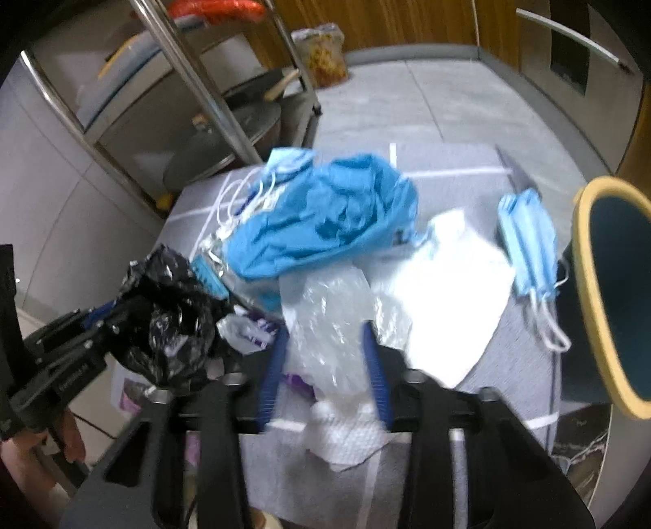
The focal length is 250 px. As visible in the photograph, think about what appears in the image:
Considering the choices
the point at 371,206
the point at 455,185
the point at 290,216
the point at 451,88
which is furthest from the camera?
the point at 451,88

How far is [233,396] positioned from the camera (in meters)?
0.068

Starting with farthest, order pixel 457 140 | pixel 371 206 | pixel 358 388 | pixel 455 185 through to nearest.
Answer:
pixel 457 140 > pixel 455 185 > pixel 371 206 > pixel 358 388

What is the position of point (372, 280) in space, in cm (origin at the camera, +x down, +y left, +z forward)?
(0.9, -3.3, 17.3)

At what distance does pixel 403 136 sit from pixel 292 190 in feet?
1.962

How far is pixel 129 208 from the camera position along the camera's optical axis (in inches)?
19.86

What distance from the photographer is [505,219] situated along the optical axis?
0.165 meters

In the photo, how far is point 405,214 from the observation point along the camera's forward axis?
0.159 meters

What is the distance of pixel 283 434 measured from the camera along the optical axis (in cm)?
16.6

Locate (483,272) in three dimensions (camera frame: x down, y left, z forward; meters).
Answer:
(0.003, -0.113, 0.152)

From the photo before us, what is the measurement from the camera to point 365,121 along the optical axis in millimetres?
728

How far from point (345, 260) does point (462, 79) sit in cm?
117.6

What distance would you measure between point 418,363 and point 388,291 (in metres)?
0.054

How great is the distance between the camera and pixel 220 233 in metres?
0.263

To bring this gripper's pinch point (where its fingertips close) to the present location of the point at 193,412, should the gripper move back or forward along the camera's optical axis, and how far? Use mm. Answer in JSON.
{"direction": "back", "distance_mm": 69}

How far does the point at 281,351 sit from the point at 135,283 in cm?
14.3

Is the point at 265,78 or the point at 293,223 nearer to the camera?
the point at 293,223

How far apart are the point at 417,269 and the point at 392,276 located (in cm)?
2.0

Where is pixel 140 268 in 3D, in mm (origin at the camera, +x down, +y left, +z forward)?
(0, 146, 158)

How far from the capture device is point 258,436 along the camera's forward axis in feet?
0.559

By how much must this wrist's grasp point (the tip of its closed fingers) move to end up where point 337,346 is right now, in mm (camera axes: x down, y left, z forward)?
(5, -5, 1)

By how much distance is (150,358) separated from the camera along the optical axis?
140mm

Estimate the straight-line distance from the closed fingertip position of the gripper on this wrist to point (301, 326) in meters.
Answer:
0.018

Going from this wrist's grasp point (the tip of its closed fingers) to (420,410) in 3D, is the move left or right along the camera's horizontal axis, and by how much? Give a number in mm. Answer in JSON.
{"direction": "right", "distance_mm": 28}

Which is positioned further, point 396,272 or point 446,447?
point 396,272

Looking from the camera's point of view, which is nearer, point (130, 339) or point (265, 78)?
point (130, 339)

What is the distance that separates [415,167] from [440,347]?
199mm
